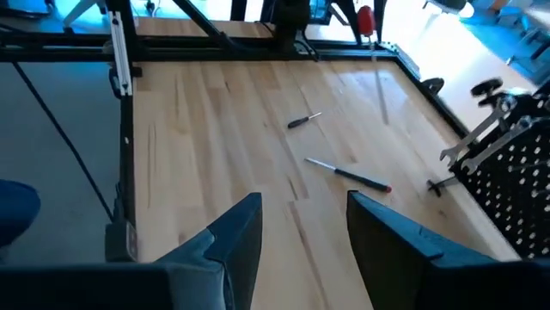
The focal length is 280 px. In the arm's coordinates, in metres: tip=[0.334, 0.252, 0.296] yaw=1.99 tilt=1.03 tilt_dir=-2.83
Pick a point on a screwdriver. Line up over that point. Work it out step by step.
Screwdriver: pixel (349, 175)
Going straight down, the gripper lands: below the image
Gap right in the image ~ 0.179 m
Gap up in the image ~ 0.241 m
Image right, in the arm's axes = (cos(yaw), sin(yaw)) = (cos(1.99), sin(1.99)) = (-0.407, 0.913)
Image up, in the arm's axes = (-sin(yaw), cos(yaw)) = (-0.913, -0.407)
Move = gap right * image right + gap up * image up = 0.179 * (-0.407, 0.913) + 0.241 * (-0.913, -0.407) = (-0.293, 0.065) m
Target = tip + move = (0.334, 0.252) + (-0.293, 0.065) = (0.041, 0.317) m
Length of the move = sqrt((-0.293)**2 + 0.065**2) = 0.300 m
Lined up before the move (within 0.02 m)? 0.300 >= 0.02, so no
